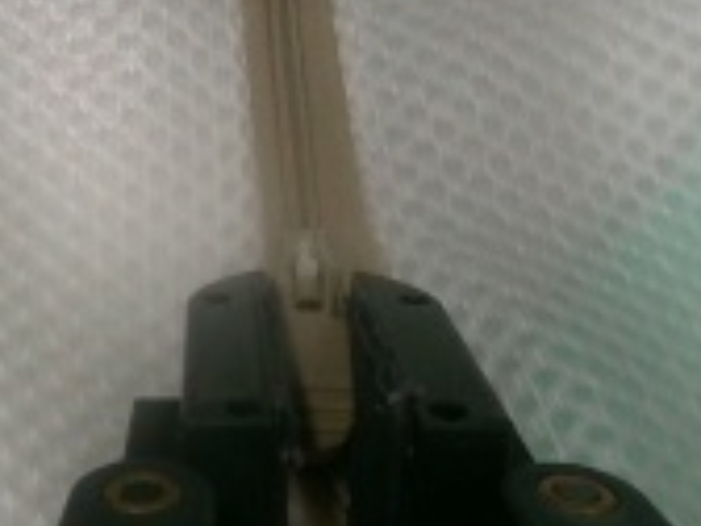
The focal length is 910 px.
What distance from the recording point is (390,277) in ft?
0.314

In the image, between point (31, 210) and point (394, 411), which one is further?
point (31, 210)

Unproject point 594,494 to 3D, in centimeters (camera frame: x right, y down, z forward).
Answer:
(1.8, 1.7, 7.0)

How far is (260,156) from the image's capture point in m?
0.104

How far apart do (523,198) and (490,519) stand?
0.062 metres

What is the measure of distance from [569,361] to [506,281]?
13mm

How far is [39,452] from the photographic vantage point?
0.103m

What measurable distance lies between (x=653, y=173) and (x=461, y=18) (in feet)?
0.109

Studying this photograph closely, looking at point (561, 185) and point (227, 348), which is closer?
point (227, 348)

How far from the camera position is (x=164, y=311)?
0.362 feet

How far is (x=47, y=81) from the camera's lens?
0.116 m

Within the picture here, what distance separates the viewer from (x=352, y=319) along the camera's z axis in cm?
9.0

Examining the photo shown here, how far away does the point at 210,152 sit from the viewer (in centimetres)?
10.6

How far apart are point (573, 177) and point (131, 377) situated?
6.5cm

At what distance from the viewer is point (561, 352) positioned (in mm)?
121

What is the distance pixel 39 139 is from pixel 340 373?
0.054 meters

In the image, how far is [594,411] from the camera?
120mm

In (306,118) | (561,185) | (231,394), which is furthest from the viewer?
(561,185)

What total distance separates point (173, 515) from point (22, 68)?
0.074 m

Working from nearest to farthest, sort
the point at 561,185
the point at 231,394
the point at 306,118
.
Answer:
the point at 231,394 → the point at 306,118 → the point at 561,185

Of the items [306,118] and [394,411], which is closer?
[394,411]

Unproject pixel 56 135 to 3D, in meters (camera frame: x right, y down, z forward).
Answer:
(-0.038, -0.017, 0.115)

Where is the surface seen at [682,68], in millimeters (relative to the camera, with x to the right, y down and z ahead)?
(45, -26, 134)
